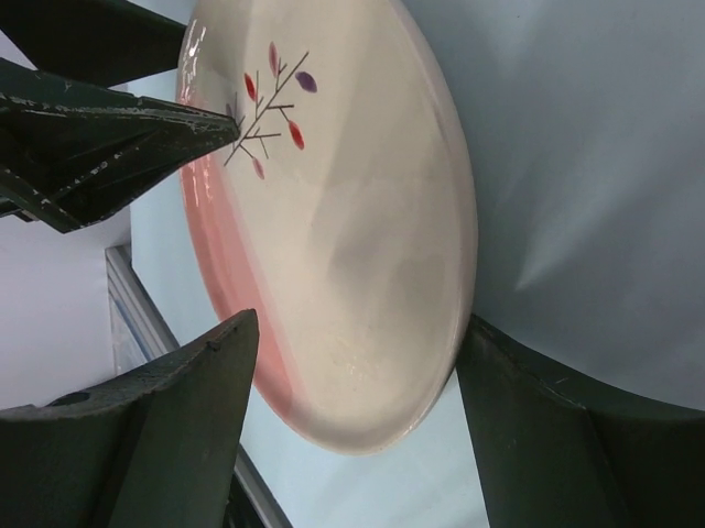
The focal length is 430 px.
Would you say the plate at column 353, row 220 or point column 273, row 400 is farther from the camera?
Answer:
As for the plate at column 353, row 220 and point column 273, row 400, the farther away is point column 273, row 400.
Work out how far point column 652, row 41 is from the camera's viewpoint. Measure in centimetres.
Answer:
Point column 652, row 41 has a depth from the camera of 9 centimetres.
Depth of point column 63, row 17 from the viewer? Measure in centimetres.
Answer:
In this image, the depth of point column 63, row 17 is roughly 19 centimetres.
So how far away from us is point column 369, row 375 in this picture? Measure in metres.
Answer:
From the viewpoint of this photo, point column 369, row 375 is 0.18 metres away.
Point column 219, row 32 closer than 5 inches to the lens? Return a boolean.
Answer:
false
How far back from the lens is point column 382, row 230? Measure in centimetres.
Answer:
Point column 382, row 230 appears at a camera distance of 15 centimetres.
